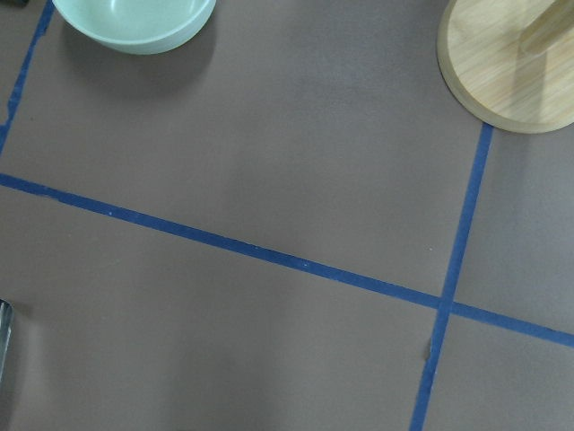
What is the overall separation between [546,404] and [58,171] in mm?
445

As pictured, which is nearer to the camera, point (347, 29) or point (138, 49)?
point (138, 49)

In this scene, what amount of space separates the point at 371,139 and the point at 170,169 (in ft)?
0.567

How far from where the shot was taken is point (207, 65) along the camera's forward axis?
0.362m

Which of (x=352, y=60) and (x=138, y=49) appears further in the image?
(x=352, y=60)

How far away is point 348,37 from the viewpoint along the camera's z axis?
14.33 inches

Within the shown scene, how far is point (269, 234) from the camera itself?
346 millimetres

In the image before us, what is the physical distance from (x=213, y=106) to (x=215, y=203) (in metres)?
0.084

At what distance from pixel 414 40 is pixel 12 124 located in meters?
0.357

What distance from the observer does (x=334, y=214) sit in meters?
0.348

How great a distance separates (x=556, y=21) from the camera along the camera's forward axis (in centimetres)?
30.5

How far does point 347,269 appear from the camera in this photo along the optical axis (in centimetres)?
34.3

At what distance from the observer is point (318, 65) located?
0.361m

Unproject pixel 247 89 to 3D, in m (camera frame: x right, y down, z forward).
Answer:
(-0.036, -0.108, 0.359)

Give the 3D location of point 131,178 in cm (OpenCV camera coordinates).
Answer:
(-13.3, -3.0, 35.1)

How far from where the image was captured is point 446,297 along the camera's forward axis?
13.39 inches

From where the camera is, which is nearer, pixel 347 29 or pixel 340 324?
pixel 340 324

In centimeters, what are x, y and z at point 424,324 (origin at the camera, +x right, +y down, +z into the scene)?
(11.1, 9.0, 33.8)

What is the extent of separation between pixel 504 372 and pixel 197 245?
0.270 meters

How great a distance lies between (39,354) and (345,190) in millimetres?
285

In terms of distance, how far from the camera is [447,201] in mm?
348
